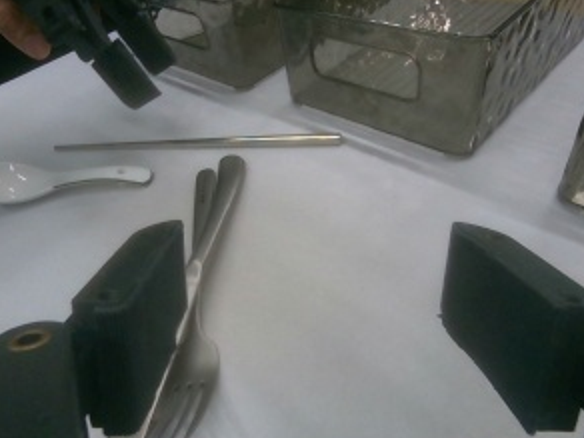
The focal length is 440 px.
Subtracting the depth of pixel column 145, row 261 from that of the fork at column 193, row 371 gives 11.2 cm.
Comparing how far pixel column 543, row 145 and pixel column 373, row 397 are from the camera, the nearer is pixel column 373, row 397.
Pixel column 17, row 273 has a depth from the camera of 25.6 cm.
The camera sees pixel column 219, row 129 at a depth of 33.8 cm.
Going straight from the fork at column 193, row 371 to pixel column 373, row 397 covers 7.9 cm.
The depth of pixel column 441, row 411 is 17.2 cm.
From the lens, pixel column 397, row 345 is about 19.3 cm away.
